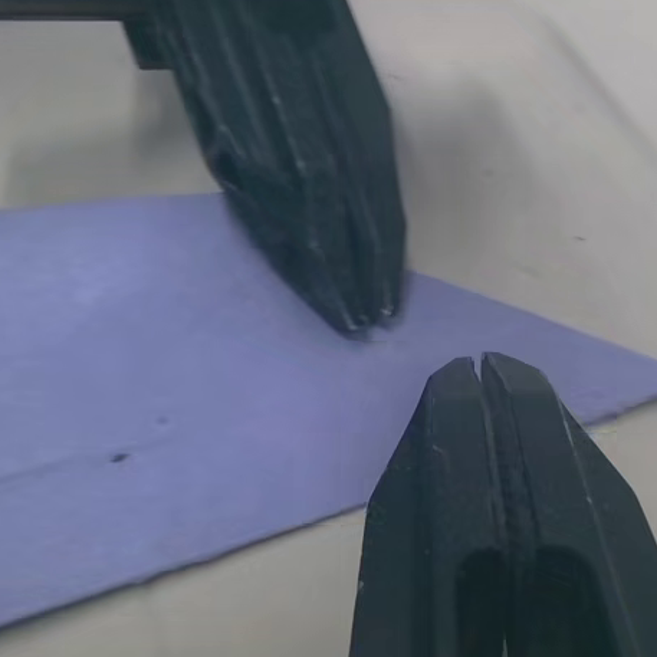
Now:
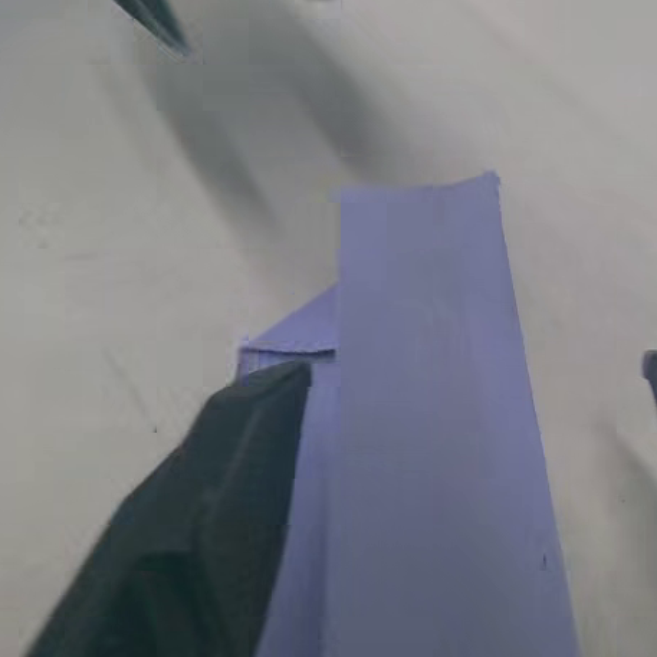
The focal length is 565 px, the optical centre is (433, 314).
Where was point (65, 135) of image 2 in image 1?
[125, 150]
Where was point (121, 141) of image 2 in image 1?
[193, 173]
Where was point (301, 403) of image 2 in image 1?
on the gripper
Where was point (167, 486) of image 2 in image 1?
on the gripper
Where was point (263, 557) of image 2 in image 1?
on the gripper
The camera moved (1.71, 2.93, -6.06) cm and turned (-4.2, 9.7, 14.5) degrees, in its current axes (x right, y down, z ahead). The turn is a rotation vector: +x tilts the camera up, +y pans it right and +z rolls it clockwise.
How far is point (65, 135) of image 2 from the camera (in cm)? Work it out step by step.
Match in image 1: (125, 150)
Lens distortion: too large to triangulate
Depth ≈ 16.1 cm
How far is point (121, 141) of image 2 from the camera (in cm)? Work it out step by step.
Match in image 1: (193, 173)
Lens distortion: small
With the camera's turn undone = (193, 173) rotated by (4.2, -9.7, -14.5) degrees = (27, 198)
Shift in x = 27 - 121 = -94 px
Pixels from centre = 27 - 433 = -406 px
Depth = (focal length · move right - pixels from centre · move ahead) / shift = (565 · 1.71 - (-406) · (-6.06)) / (-94) = (966.15 - 2460.36) / (-94) = -1494.21 / (-94) = 15.9 cm
